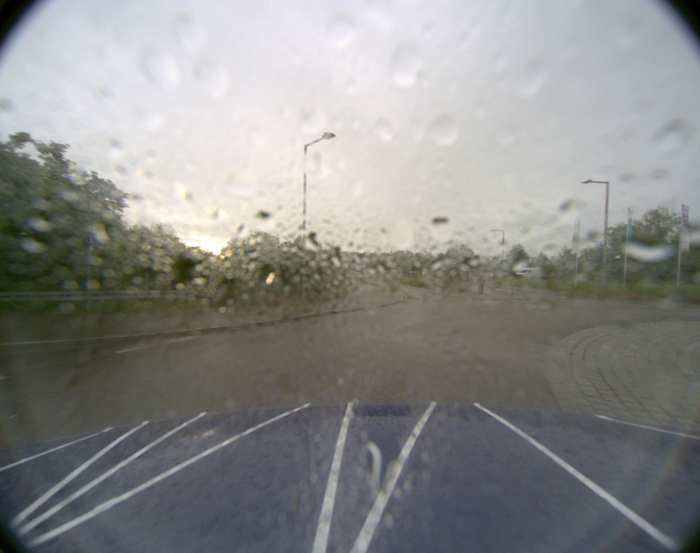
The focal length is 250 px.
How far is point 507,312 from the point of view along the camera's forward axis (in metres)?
11.1

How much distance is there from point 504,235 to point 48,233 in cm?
4345

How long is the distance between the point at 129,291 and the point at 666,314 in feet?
71.0

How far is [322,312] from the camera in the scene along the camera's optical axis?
11.2 meters

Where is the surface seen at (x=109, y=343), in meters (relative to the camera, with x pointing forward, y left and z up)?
(5.85, 5.75, -1.53)

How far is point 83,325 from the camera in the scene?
7265 millimetres

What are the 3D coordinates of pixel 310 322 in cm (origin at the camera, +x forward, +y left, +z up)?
(937, 154, -164)

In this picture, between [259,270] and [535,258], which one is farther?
[535,258]

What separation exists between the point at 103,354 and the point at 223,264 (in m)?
19.4

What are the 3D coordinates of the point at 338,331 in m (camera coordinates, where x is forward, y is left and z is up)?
(7.90, 0.40, -1.66)

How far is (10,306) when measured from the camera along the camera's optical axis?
751cm

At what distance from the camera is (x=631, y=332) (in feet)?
22.9

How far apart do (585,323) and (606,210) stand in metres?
15.4

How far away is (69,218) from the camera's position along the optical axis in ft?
27.4

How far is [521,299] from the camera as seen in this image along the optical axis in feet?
52.8

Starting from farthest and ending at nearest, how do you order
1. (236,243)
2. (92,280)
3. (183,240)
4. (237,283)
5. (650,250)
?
(650,250) → (236,243) → (183,240) → (237,283) → (92,280)

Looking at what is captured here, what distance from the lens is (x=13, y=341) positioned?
569cm

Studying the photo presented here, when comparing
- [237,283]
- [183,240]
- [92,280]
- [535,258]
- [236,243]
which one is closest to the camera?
[92,280]

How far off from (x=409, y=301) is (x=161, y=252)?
56.4 ft

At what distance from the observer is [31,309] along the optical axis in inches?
306

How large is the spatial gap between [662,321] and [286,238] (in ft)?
73.2

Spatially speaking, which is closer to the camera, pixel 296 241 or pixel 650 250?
pixel 296 241

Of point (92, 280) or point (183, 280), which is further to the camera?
point (183, 280)
